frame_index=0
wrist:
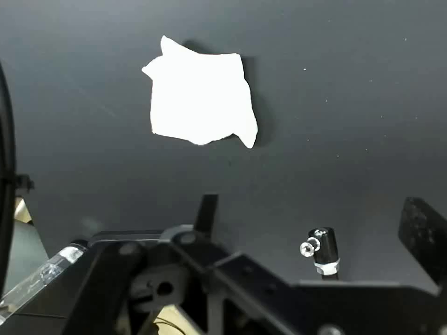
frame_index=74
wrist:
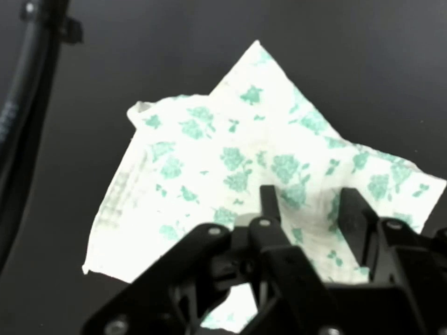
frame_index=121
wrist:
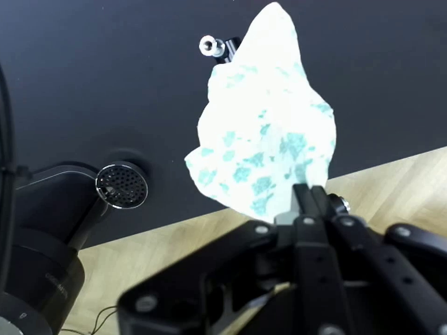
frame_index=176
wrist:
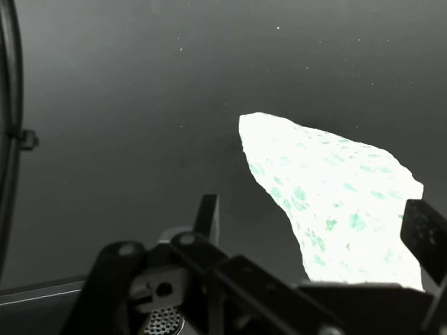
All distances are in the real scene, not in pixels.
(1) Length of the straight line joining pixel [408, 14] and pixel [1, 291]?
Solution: 69.1 cm
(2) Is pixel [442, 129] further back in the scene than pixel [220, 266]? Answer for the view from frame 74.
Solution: yes
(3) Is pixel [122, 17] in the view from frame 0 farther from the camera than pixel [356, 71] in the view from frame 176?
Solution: yes
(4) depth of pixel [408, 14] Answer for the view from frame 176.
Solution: 39.9 cm
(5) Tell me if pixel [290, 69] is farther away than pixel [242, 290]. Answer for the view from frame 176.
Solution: yes
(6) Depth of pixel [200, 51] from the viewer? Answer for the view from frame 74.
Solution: 19.4 cm
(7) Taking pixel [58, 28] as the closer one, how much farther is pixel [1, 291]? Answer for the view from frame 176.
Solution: 12.0 cm
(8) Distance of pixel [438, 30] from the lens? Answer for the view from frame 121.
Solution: 50.1 cm
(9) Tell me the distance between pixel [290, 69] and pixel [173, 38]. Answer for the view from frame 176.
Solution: 14.8 cm
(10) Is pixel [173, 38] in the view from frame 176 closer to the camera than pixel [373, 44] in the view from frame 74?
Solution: no
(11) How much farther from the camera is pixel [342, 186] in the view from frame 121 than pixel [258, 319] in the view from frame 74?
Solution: 149.5 cm
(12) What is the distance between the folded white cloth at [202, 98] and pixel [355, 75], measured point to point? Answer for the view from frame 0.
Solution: 25.3 cm
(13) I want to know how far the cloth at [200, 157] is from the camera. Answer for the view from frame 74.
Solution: 16.9 cm
